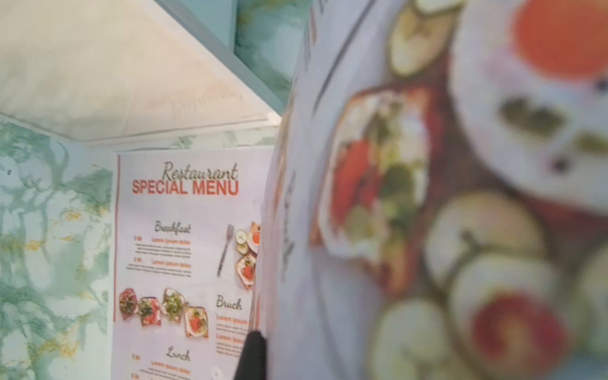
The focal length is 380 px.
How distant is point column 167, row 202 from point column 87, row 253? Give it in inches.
approximately 4 in
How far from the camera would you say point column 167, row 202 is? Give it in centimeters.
approximately 31 cm
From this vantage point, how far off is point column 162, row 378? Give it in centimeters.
approximately 32 cm
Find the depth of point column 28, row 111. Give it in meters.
approximately 0.26 m
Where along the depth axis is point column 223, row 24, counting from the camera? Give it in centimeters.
approximately 28 cm
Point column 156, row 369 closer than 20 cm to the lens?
no
